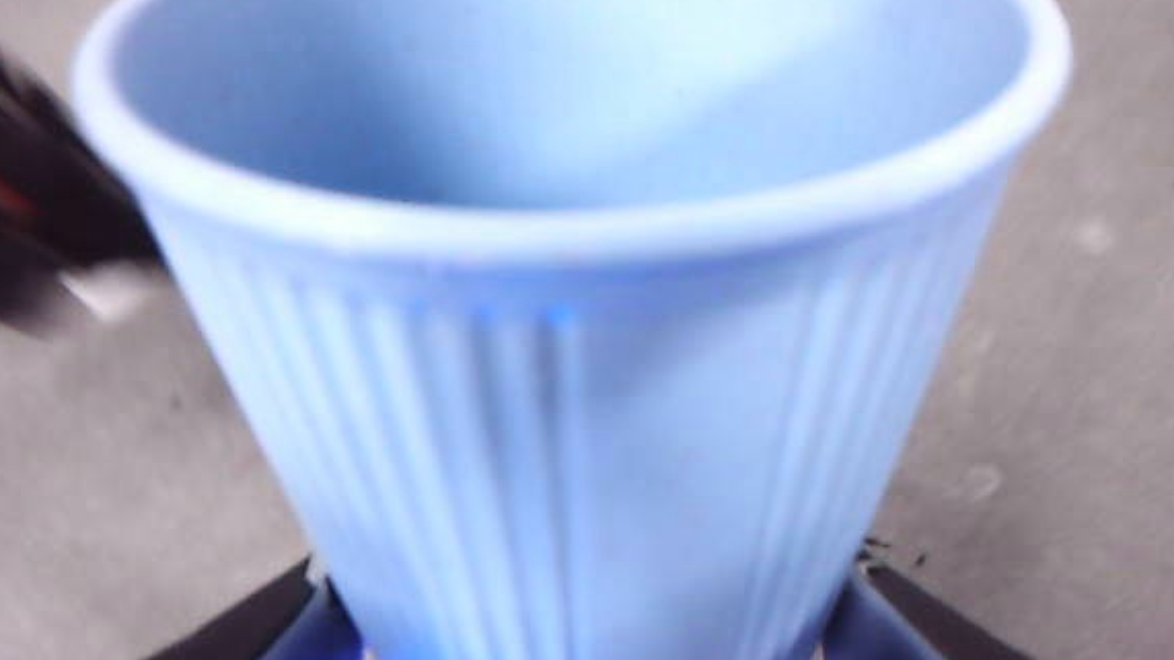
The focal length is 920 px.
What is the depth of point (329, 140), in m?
0.106
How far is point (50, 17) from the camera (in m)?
0.499
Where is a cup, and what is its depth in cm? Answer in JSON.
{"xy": [580, 360], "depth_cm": 5.9}
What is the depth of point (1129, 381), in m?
0.385
